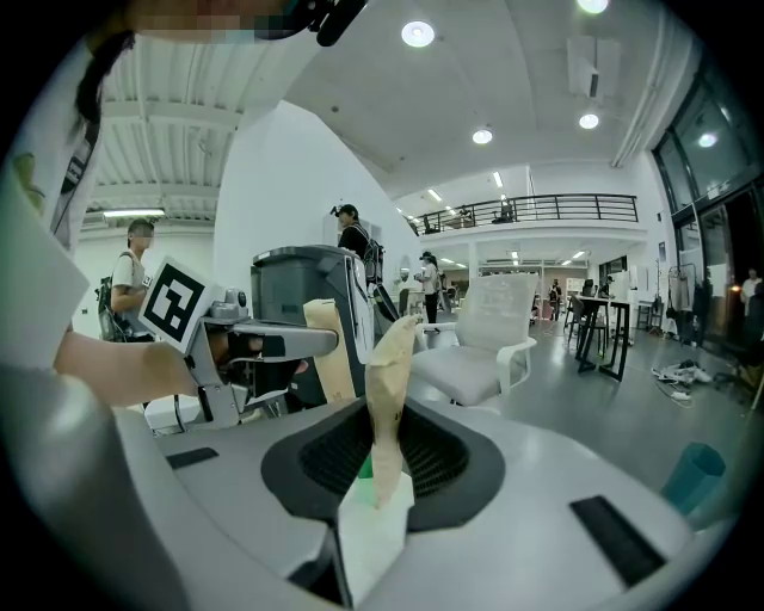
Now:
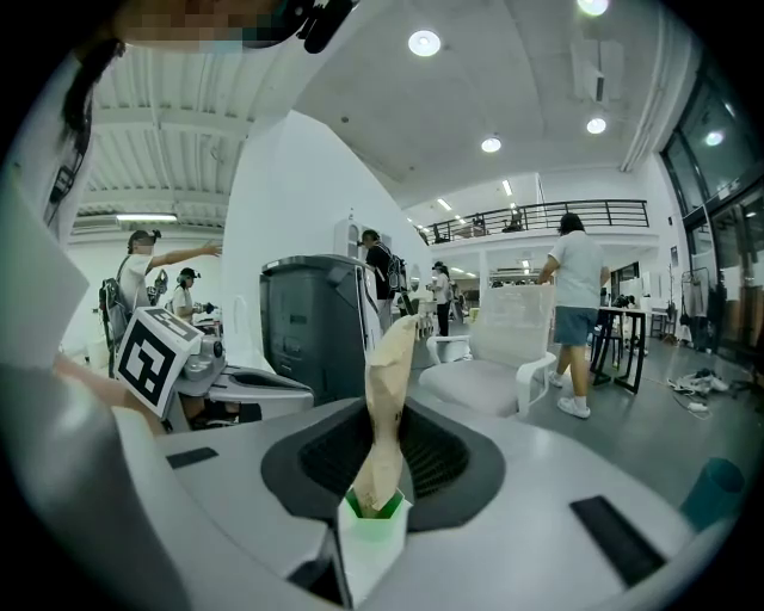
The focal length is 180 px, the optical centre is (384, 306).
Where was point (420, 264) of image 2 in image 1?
[410, 254]
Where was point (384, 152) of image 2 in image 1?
[375, 142]
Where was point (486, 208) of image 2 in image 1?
[476, 199]
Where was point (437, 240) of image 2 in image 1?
[427, 231]
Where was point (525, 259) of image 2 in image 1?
[514, 250]
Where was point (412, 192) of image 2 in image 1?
[402, 182]
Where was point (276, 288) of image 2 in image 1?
[267, 279]
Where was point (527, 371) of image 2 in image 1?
[506, 353]
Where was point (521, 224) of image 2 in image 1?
[510, 216]
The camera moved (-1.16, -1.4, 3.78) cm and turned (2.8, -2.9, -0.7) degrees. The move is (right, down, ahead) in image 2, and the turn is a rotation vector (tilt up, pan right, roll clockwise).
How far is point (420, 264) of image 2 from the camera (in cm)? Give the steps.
Same point in image 1: (410, 254)
Lens distortion: small
Without the rotation = (410, 254) rotated by (-2.8, 2.9, 0.7) degrees = (420, 263)
Disparity in y = 263 - 264 = -1 px, too small to triangulate
Estimated depth: about 380.6 cm
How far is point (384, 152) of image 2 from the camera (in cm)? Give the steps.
Same point in image 1: (375, 142)
Lens distortion: too large to triangulate
Estimated depth: about 436.9 cm
